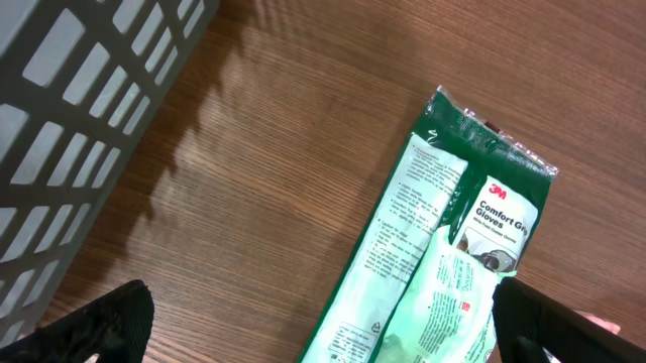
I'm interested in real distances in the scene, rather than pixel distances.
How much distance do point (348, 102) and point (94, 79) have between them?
7.15 inches

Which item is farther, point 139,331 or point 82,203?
point 82,203

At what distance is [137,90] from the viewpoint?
0.18 m

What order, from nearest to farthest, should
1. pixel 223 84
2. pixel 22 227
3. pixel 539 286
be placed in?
pixel 22 227, pixel 223 84, pixel 539 286

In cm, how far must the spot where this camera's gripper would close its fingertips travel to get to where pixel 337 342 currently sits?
16.5

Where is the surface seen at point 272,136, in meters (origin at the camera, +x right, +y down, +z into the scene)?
(-0.042, -0.037, 0.263)

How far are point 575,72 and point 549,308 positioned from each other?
0.33m

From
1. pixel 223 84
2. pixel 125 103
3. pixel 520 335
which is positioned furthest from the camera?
pixel 223 84

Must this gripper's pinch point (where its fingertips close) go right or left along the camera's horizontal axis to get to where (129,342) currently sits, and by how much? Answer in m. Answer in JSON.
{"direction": "left", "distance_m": 0.049}

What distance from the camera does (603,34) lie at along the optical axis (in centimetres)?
31.8

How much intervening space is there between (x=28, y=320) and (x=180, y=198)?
0.11 meters

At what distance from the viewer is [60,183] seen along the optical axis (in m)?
0.15

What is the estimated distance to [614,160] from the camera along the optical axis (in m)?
0.31

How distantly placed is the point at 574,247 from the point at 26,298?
1.331ft

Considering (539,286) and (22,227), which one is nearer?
(22,227)

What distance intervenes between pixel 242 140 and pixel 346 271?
13.0 centimetres

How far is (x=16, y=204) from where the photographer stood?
13.3 cm

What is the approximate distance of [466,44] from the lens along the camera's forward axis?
0.30 metres

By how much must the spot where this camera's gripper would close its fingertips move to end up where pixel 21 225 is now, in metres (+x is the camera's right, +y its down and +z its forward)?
(-0.132, -0.015, 0.047)

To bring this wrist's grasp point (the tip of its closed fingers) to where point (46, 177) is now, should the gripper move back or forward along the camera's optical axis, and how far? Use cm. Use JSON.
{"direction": "forward", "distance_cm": 4.8}

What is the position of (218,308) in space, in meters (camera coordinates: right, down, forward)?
(-0.079, 0.094, 0.245)

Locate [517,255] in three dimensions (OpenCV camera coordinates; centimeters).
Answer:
(16.0, 6.1, 27.0)

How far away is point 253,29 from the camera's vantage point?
27.0 cm

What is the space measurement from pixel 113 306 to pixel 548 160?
0.34 meters

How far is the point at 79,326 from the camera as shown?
2.65 inches

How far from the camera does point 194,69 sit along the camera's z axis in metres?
0.26
